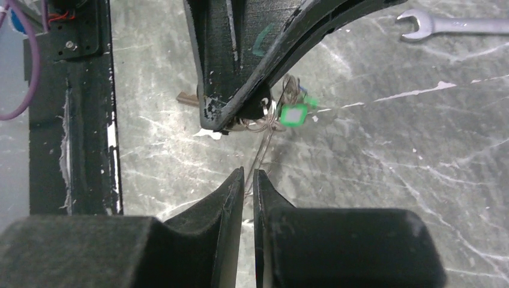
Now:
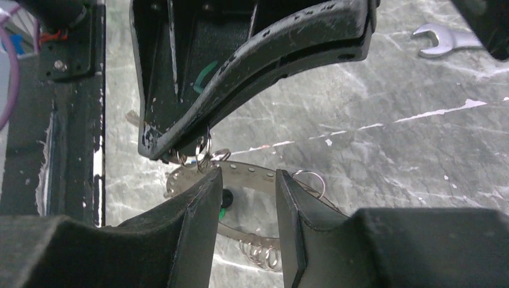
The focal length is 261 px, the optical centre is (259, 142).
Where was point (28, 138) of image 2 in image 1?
[48, 113]
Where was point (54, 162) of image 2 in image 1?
[73, 134]
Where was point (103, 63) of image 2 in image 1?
[110, 43]
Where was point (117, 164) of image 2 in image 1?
[129, 137]
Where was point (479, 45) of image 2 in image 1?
[455, 31]
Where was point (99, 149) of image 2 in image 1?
[112, 123]
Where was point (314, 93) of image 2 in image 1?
[304, 74]
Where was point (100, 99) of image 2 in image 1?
[110, 78]
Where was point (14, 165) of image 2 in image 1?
[38, 137]
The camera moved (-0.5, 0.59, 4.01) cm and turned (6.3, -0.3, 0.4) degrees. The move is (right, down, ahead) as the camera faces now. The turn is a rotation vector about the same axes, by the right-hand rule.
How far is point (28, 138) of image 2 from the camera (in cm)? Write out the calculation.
In image 1: (48, 113)
Lens distortion: small
With the camera's turn undone = (48, 113) rotated by (-6.3, 0.3, -0.4) degrees = (51, 143)
Parallax in x = 51 - 28 = 23 px
Pixels from centre = 51 - 259 = -208 px
Depth = (focal length * move right - pixels from centre * move ahead) / parallax = (261 * (-0.5) - (-208) * 4.01) / 23 = (-130.5 - (-834.08)) / 23 = 703.58 / 23 = 30.6 cm
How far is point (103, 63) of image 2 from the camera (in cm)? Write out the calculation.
In image 1: (110, 43)
Lens distortion: small
With the camera's turn undone = (110, 43) rotated by (-6.3, 0.3, -0.4) degrees = (116, 76)
Parallax in x = 116 - 103 = 13 px
Pixels from centre = 116 - 259 = -143 px
Depth = (focal length * move right - pixels from centre * move ahead) / parallax = (261 * (-0.5) - (-143) * 4.01) / 13 = (-130.5 - (-573.43)) / 13 = 442.93 / 13 = 34.1 cm
